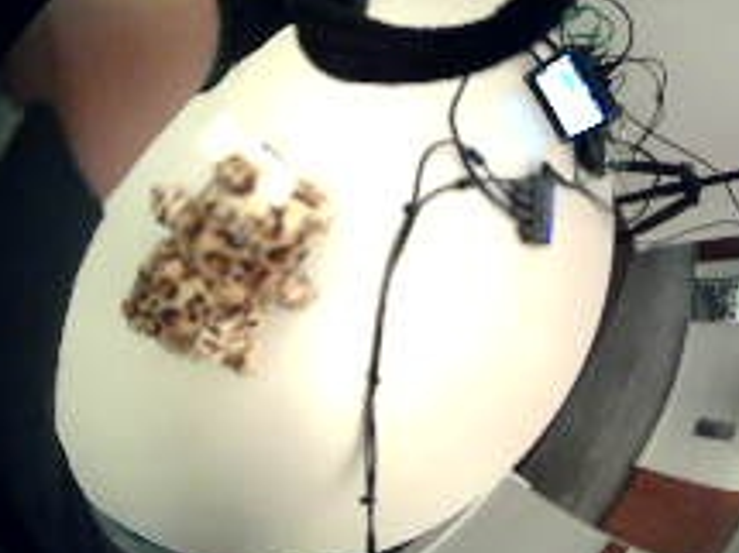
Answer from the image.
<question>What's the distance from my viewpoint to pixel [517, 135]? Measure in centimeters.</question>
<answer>32.1 centimeters.</answer>
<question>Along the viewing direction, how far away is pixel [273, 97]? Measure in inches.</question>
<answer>9.4 inches.</answer>
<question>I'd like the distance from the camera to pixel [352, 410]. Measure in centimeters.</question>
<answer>24.6 centimeters.</answer>
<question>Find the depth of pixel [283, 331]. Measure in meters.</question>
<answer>0.237 meters.</answer>
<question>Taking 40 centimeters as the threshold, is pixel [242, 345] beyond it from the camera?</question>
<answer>No.</answer>
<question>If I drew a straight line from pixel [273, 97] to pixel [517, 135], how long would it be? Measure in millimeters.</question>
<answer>318 millimeters.</answer>
